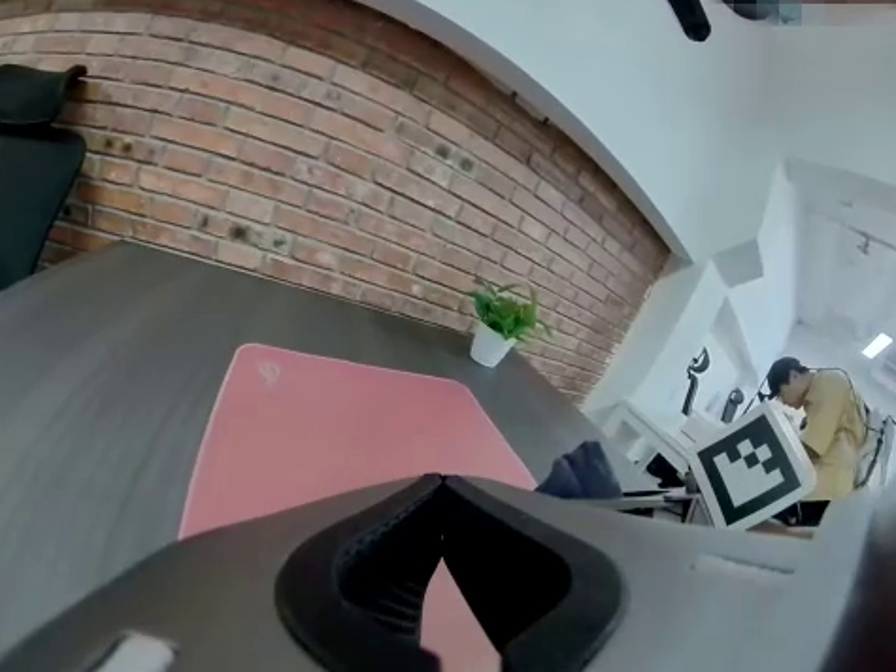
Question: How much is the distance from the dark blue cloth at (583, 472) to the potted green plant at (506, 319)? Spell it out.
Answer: Nineteen inches.

